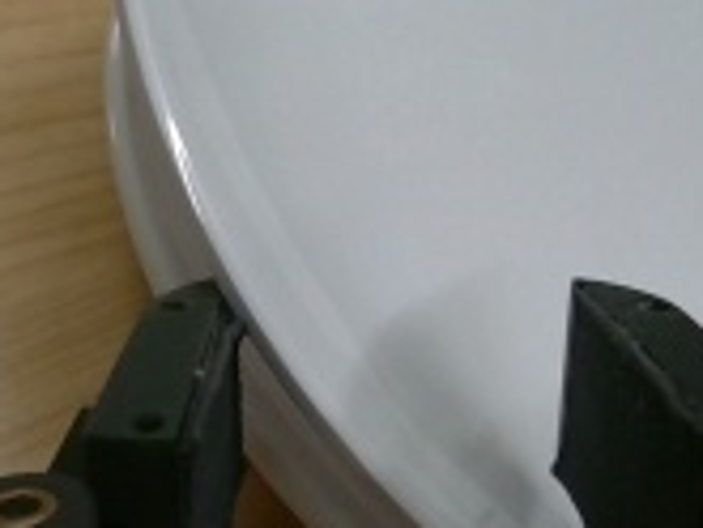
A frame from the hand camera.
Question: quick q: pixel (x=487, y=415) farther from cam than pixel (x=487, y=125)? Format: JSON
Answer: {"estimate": false}

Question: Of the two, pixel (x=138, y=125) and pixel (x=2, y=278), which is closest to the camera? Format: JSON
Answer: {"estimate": "pixel (x=138, y=125)"}

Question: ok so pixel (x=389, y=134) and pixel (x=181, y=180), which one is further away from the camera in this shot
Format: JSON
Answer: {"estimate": "pixel (x=389, y=134)"}

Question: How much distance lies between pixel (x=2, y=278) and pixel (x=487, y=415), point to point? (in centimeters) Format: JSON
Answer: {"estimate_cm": 7.8}

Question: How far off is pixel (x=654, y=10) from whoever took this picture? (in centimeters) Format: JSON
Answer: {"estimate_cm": 18.7}

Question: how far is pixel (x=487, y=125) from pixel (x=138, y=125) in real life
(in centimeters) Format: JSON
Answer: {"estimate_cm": 7.0}

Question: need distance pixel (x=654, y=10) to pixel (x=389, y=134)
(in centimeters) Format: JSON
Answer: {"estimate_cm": 7.6}

